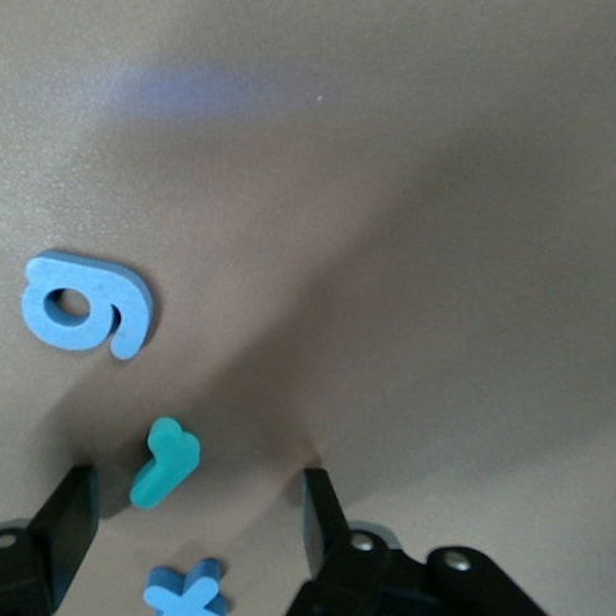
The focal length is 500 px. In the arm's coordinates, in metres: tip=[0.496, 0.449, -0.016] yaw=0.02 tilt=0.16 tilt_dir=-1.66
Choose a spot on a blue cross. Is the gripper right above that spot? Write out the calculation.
Blue cross: pixel (185, 590)
Going straight down, the gripper lands at: (204, 490)
Error right in the image ≈ -0.005 m
Error up in the image ≈ -0.025 m
Image right, in the arm's axes = (cos(yaw), sin(yaw)) = (cos(0.02), sin(0.02)) = (1.000, 0.020)
Image up, in the arm's axes = (-sin(yaw), cos(yaw)) = (-0.020, 1.000)
Move = error right · image right + error up · image up = -0.005 · (1.000, 0.020) + (-0.025) · (-0.020, 1.000) = (-0.005, -0.025) m
Target = tip + move = (0.496, 0.449) + (-0.005, -0.025) = (0.491, 0.424) m
Length of the move = √((-0.005)² + (-0.025)²) = 0.025 m
Lined up (within 0.02 m)? 0.025 ≥ 0.02, so no
